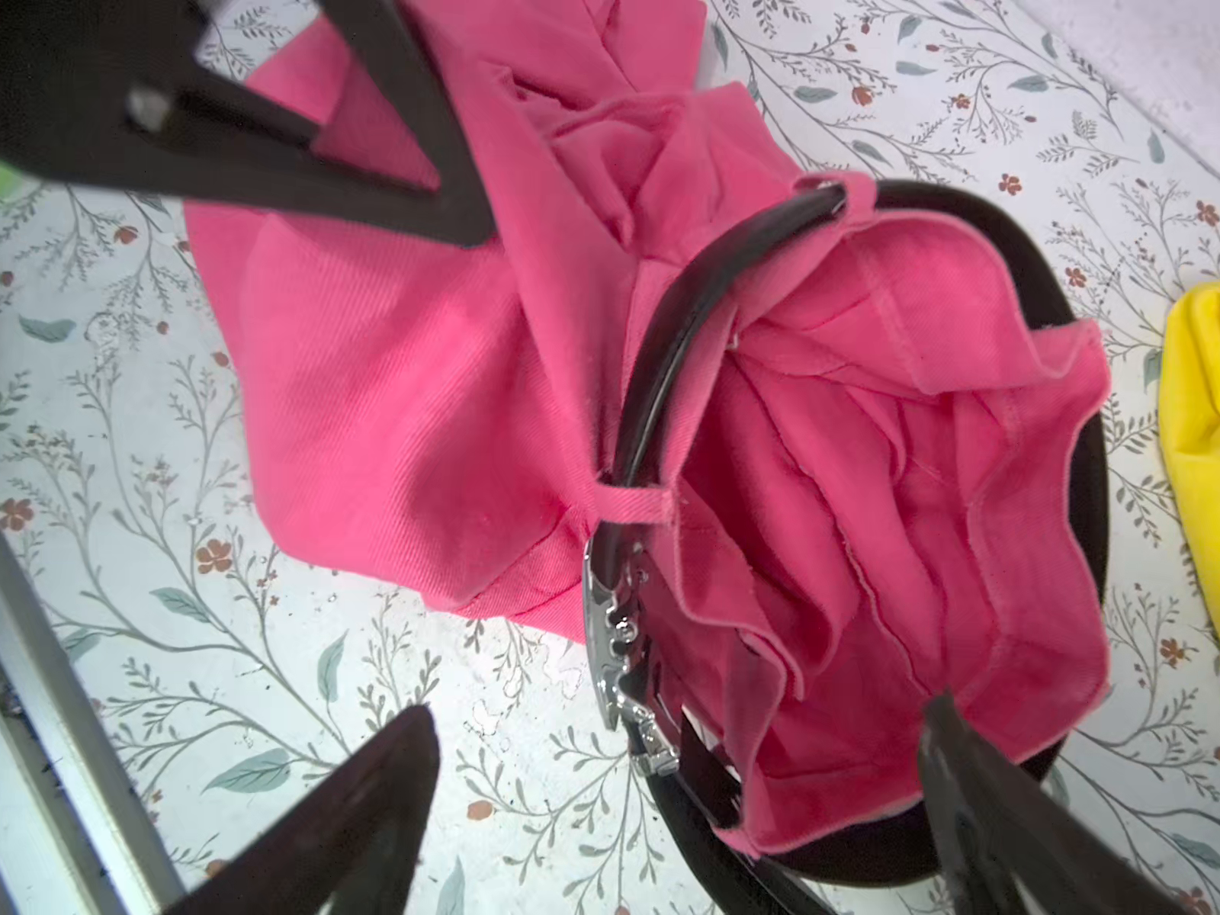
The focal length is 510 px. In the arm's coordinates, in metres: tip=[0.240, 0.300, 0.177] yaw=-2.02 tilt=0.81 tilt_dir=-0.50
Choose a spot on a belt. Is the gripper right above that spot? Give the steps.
Belt: pixel (881, 852)
Going straight down, the gripper lands at: (661, 682)
Offset right in the image ≈ 0.089 m
Offset up in the image ≈ -0.056 m
Image right, in the arm's axes = (cos(yaw), sin(yaw)) = (cos(-2.02), sin(-2.02)) = (-0.434, -0.901)
Image up, in the arm's axes = (-sin(yaw), cos(yaw)) = (0.901, -0.434)
Move = offset right × image right + offset up × image up = 0.089 × (-0.434, -0.901) + (-0.056) × (0.901, -0.434) = (-0.089, -0.056) m
New position = tip + move = (0.240, 0.300) + (-0.089, -0.056) = (0.151, 0.244) m
Length of the move = √((-0.089)² + (-0.056)²) = 0.105 m
Lined up (within 0.02 m)? 0.105 ≥ 0.02, so no
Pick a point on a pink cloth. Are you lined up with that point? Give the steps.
Pink cloth: pixel (871, 560)
Going straight down, the gripper lands at: (661, 682)
Offset right in the image ≈ 0.097 m
Offset up in the image ≈ 0.052 m
Image right, in the arm's axes = (cos(yaw), sin(yaw)) = (cos(-2.02), sin(-2.02)) = (-0.434, -0.901)
Image up, in the arm's axes = (-sin(yaw), cos(yaw)) = (0.901, -0.434)
Move = offset right × image right + offset up × image up = 0.097 × (-0.434, -0.901) + 0.052 × (0.901, -0.434) = (0.005, -0.110) m
New position = tip + move = (0.240, 0.300) + (0.005, -0.110) = (0.245, 0.190) m
Length of the move = √(0.005² + (-0.110)²) = 0.110 m
Lined up (within 0.02 m)? 0.110 ≥ 0.02, so no
